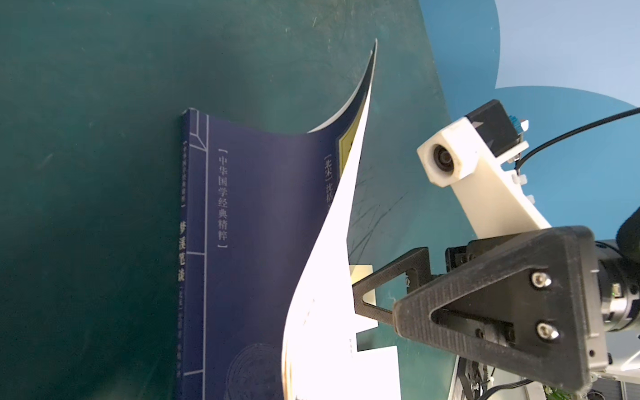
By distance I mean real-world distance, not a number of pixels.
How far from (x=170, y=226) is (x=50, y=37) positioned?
0.078m

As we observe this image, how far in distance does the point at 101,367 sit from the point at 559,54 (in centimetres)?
69.9

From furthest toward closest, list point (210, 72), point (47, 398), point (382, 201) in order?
point (382, 201) → point (210, 72) → point (47, 398)

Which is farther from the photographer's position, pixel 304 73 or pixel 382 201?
pixel 382 201

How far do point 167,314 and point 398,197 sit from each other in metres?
0.269

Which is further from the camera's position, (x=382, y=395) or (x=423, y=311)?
(x=382, y=395)

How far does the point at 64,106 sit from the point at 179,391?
114 mm

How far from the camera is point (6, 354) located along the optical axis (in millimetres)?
82

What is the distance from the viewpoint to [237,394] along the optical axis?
0.428 ft

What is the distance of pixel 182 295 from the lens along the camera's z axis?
0.417 feet

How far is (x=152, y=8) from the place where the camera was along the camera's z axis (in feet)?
0.473

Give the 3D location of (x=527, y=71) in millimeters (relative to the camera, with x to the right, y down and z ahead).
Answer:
(352, -203, 564)

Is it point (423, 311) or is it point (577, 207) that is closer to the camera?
point (423, 311)

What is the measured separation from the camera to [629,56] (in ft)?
1.682

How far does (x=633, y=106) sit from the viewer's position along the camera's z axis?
53.0 centimetres

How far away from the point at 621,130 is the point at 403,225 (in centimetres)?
47.1

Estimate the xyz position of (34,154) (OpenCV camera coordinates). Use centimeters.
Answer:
(-9.8, -1.5, 9.8)

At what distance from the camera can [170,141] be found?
0.138m

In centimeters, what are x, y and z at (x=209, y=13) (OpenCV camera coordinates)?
(-6.2, -9.6, 17.2)

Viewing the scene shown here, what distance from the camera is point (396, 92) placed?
1.275ft

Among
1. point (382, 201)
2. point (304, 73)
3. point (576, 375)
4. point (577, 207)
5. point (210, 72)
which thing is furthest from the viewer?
point (577, 207)

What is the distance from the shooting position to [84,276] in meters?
0.102

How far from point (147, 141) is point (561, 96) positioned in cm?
65.9
